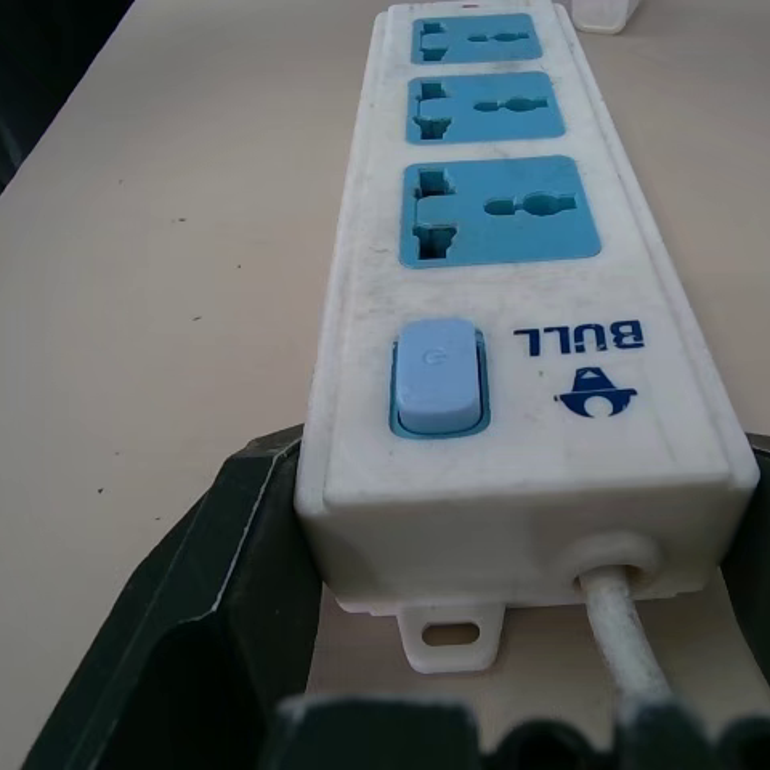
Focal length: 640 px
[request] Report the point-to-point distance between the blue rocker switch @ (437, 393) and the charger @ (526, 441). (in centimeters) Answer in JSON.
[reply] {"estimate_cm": 1.2}
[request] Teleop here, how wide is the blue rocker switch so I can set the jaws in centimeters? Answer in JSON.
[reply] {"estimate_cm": 1.1}
